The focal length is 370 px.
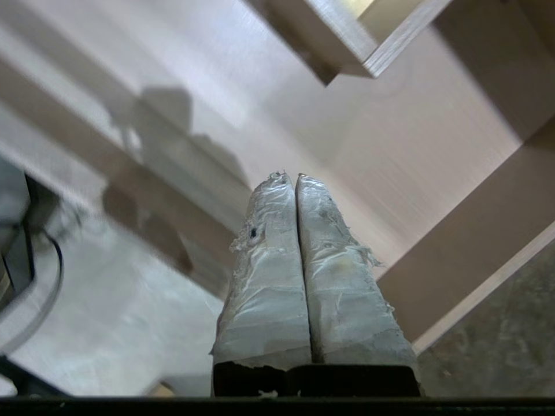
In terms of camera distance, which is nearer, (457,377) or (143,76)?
(143,76)

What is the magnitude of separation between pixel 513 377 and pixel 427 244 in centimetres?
17.9

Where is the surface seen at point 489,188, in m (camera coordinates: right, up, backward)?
(0.269, 0.025, -0.489)

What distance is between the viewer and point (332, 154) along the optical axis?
46.1cm

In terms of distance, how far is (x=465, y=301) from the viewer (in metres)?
0.421

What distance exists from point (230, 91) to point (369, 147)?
0.592ft

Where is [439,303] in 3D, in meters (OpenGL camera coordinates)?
(0.185, -0.110, -0.439)

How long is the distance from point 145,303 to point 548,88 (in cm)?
75.2

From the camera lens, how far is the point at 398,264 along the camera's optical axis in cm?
52.7

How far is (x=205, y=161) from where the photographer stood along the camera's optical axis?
17.14 inches

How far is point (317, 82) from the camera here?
0.427 metres

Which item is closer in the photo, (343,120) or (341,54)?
(341,54)

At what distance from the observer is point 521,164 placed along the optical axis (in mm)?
476

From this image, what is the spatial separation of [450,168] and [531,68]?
14.5 cm

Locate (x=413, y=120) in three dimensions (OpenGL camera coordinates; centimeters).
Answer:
(16.3, 10.6, -46.2)

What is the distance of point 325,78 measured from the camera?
427 millimetres

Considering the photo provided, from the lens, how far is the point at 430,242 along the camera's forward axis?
508 mm

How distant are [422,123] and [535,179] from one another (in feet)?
0.467

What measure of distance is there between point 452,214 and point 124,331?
692 mm

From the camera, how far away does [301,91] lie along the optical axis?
428mm

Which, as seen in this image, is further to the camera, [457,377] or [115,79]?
[457,377]
